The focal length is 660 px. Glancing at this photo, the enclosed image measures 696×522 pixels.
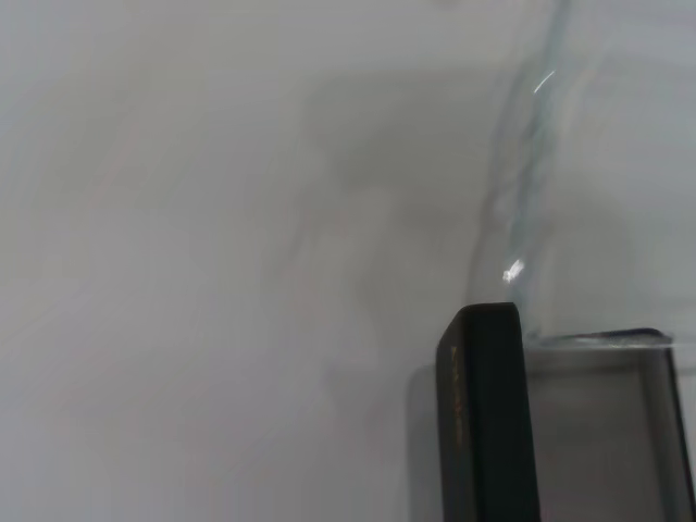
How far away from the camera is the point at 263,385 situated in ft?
1.066

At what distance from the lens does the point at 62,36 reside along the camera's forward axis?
397 mm

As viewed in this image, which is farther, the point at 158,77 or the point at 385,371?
the point at 158,77

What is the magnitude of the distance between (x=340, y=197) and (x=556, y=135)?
0.390ft

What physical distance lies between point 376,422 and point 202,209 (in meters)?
0.146

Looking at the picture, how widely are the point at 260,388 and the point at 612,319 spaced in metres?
0.173

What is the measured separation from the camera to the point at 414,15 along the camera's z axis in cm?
38.3

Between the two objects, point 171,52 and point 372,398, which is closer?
point 372,398

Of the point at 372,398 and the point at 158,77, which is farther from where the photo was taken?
the point at 158,77

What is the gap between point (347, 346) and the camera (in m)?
0.328

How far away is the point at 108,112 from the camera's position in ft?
1.256

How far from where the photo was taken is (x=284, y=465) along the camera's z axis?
0.313 m

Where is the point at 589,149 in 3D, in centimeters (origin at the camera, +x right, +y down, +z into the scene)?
(13.0, -6.0, 35.0)

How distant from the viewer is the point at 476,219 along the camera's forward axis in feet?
1.122

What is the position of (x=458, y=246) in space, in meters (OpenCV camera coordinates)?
(0.060, -0.009, 0.338)

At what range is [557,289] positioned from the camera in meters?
0.327

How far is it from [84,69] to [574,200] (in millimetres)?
286

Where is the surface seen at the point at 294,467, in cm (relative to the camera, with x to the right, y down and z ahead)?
(-2.2, 9.6, 31.2)

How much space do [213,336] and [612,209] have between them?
212 mm

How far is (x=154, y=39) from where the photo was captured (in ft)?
1.280

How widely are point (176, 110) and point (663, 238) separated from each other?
0.267 m
